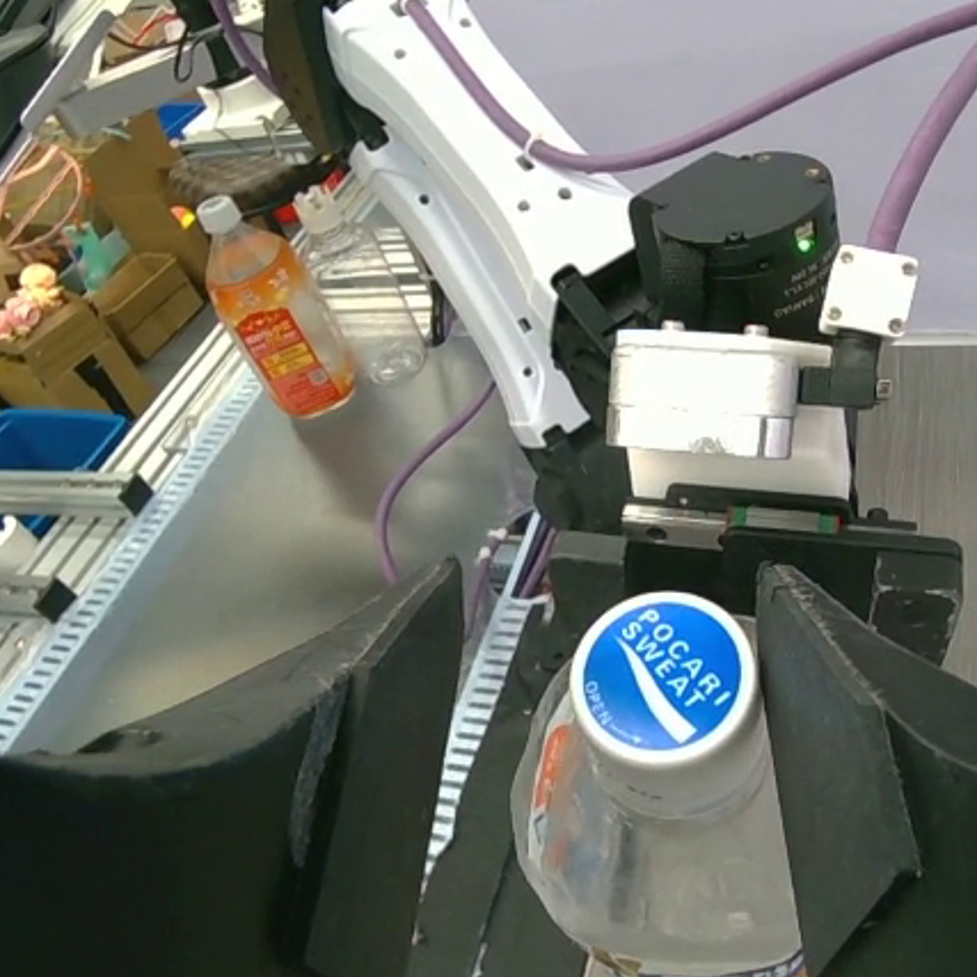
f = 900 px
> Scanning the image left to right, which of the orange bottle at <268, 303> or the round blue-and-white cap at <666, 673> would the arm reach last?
the round blue-and-white cap
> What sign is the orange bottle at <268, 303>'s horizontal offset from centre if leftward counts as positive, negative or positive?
positive
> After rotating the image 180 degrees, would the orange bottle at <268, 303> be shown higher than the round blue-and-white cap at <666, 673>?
no
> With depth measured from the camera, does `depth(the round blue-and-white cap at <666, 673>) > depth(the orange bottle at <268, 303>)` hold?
no
